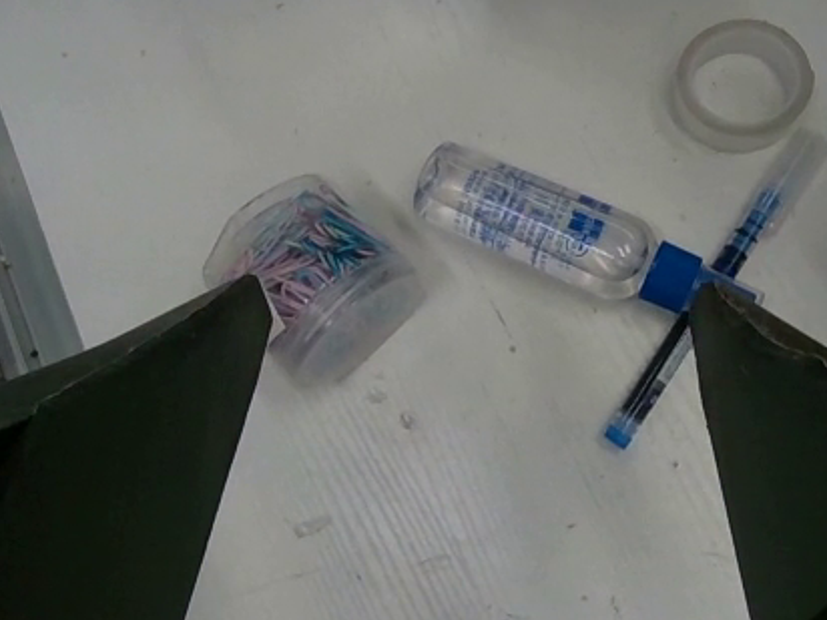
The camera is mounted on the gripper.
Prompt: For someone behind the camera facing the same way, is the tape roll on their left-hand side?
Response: No

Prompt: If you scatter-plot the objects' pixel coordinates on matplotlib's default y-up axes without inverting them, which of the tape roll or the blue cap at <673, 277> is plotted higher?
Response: The blue cap

